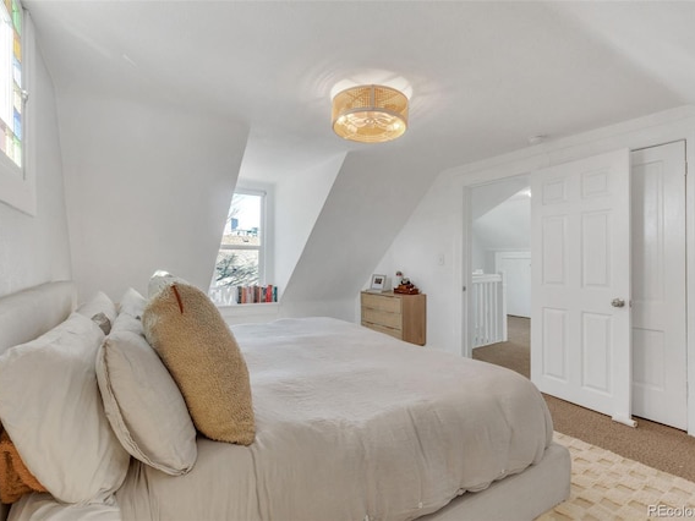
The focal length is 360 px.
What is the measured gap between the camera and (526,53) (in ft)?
6.16

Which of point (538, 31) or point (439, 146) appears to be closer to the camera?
point (538, 31)

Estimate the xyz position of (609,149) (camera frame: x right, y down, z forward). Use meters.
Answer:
(2.06, -0.87, 2.91)

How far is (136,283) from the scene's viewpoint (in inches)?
127

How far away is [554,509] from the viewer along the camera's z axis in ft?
5.30

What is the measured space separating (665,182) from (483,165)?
4.76 ft

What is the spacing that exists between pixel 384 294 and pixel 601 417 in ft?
8.00

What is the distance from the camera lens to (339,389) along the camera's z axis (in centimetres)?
146

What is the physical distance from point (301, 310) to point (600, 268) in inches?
129

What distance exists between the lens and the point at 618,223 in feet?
8.95

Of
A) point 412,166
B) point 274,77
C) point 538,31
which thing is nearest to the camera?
point 538,31

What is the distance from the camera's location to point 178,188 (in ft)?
9.79

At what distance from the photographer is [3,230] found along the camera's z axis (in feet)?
3.61

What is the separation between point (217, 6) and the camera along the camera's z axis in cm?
152

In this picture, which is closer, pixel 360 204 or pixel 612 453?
pixel 612 453

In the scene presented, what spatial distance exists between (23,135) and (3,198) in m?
0.54

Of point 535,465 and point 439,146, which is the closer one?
point 535,465

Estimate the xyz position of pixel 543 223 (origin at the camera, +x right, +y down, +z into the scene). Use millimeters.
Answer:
(1725, -328, 3241)

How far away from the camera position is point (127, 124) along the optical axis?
2488mm

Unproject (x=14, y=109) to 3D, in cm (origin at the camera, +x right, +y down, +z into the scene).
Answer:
(-124, -56, 130)

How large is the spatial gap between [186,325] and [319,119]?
213cm

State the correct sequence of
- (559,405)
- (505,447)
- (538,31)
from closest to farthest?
(505,447)
(538,31)
(559,405)

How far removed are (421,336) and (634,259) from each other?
2.22 metres
